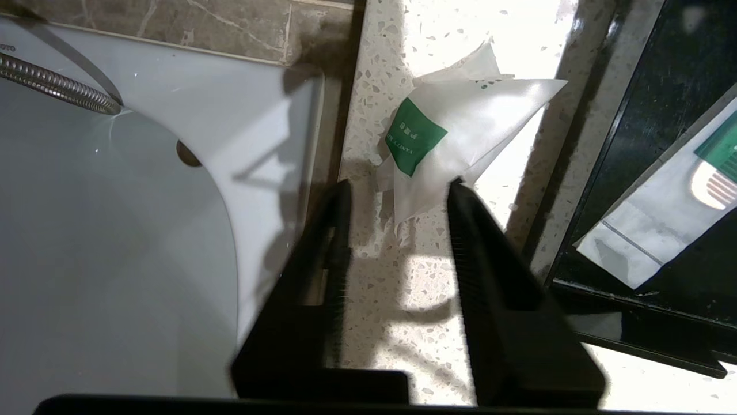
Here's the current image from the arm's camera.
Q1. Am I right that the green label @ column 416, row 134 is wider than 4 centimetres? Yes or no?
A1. No.

